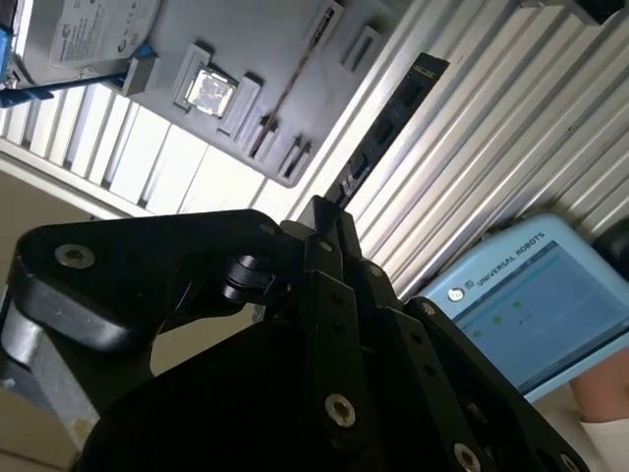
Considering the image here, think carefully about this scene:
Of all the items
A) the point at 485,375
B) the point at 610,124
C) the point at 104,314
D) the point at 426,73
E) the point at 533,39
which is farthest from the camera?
the point at 610,124

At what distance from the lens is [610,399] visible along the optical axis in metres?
0.65

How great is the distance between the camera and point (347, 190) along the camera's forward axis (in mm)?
148

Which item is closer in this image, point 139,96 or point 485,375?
point 485,375

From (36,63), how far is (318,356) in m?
0.23

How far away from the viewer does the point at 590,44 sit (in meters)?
0.32

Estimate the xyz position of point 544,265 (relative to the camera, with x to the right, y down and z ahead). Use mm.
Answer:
(235, 31, 392)

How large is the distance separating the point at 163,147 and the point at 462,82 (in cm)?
28.1

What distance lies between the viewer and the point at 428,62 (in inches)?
5.12

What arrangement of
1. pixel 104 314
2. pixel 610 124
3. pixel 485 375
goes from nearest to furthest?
pixel 104 314, pixel 485 375, pixel 610 124

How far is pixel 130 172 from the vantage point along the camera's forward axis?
15.17 inches

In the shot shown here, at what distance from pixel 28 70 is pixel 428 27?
11.19 inches

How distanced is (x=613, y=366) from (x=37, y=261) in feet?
2.65

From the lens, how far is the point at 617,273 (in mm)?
392

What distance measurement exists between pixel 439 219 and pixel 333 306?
344 mm

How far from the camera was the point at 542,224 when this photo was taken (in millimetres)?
369

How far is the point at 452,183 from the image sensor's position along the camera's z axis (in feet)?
1.27

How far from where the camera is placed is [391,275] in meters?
0.44

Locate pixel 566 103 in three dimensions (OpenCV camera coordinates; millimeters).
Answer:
(227, -118, 345)

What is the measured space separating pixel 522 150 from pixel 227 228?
353 millimetres

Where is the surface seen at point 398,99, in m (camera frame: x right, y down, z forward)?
(0.029, -0.046, 0.133)

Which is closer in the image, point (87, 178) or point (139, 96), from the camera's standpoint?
point (139, 96)
